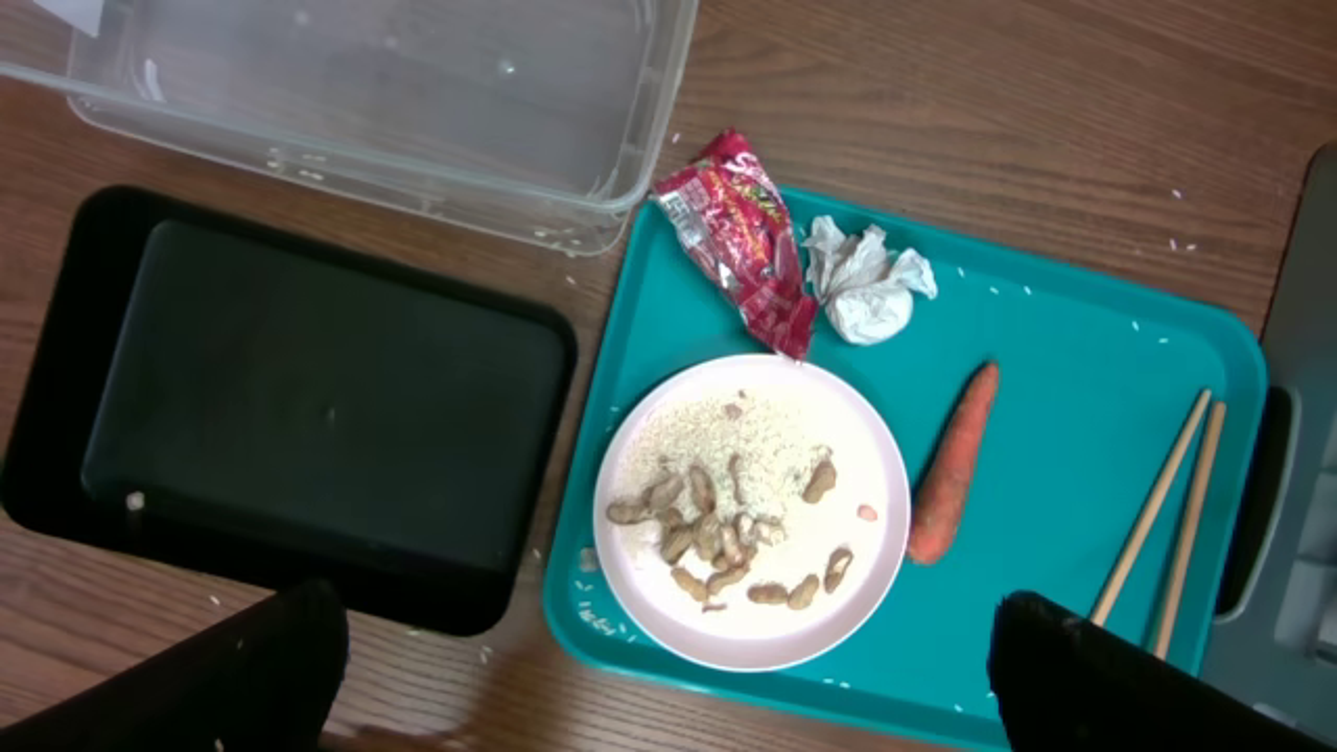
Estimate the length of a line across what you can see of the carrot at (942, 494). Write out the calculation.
Actual size ≈ 12.0 cm
Edge pixels: (923, 562), (978, 371)
Size in pixels = sqrt((978 - 923)^2 + (562 - 371)^2) = 199 px
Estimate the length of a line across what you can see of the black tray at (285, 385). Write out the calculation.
Actual size ≈ 20.0 cm
Edge pixels: (242, 580), (337, 249)
Size in pixels = sqrt((337 - 242)^2 + (580 - 249)^2) = 344 px
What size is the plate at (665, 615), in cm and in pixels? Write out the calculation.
Actual size ≈ 18.5 cm
Edge pixels: (752, 356), (752, 671)
Size in pixels = 671 - 356 = 315 px
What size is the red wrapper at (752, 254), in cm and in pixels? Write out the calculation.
Actual size ≈ 12.1 cm
Edge pixels: (695, 162), (809, 345)
Size in pixels = sqrt((809 - 695)^2 + (345 - 162)^2) = 216 px
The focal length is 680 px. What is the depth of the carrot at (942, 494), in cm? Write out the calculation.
Distance from the camera = focal length * actual size / size in pixels = 680 * 12.0 / 199 = 41.0 cm
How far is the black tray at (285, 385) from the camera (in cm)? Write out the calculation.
Distance from the camera = focal length * actual size / size in pixels = 680 * 20.0 / 344 = 39.5 cm
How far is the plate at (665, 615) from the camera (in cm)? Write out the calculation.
Distance from the camera = focal length * actual size / size in pixels = 680 * 18.5 / 315 = 39.9 cm
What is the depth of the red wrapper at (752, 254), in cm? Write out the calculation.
Distance from the camera = focal length * actual size / size in pixels = 680 * 12.1 / 216 = 38.1 cm
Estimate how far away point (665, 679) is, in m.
0.40
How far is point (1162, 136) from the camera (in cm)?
43.4
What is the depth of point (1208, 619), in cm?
42.1
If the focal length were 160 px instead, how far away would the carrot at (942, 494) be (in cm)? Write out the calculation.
Distance from the camera = focal length * actual size / size in pixels = 160 * 12.0 / 199 = 9.6 cm
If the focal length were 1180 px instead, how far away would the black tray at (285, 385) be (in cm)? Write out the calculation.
Distance from the camera = focal length * actual size / size in pixels = 1180 * 20.0 / 344 = 68.6 cm
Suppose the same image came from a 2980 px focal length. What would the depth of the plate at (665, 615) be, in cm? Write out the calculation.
Distance from the camera = focal length * actual size / size in pixels = 2980 * 18.5 / 315 = 175.0 cm
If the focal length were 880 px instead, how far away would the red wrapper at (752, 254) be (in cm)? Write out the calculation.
Distance from the camera = focal length * actual size / size in pixels = 880 * 12.1 / 216 = 49.3 cm
